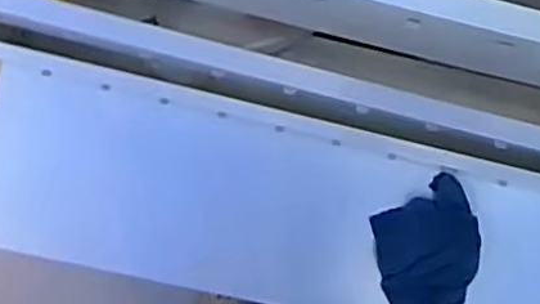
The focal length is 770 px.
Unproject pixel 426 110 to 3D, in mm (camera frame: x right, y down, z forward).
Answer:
(155, -41, 755)

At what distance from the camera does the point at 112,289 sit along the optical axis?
1.327 meters

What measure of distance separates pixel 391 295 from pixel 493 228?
7.55 inches

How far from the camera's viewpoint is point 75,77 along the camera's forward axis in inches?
37.59

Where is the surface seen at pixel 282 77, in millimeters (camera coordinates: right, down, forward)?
(12, -73, 758)

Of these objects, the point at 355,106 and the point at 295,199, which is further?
the point at 295,199

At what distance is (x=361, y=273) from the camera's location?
44.27 inches

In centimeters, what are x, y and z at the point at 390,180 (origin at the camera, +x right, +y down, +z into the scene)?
(17.3, 4.2, 110.5)

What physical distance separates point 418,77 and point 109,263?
53.0 cm

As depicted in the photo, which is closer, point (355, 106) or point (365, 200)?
point (355, 106)

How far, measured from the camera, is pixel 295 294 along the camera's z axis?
3.812 feet

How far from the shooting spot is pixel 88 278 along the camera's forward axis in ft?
4.292

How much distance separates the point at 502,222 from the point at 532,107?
0.186 meters

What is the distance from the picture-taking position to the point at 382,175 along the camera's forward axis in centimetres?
110.4

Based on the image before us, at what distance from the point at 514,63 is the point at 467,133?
0.085m

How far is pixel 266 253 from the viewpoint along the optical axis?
117.3cm

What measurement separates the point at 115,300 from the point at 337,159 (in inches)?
18.42

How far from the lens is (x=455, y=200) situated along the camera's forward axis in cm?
110.7

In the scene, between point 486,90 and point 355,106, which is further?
point 486,90

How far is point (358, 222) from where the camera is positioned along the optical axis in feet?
3.686

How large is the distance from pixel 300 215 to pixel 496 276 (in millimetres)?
313
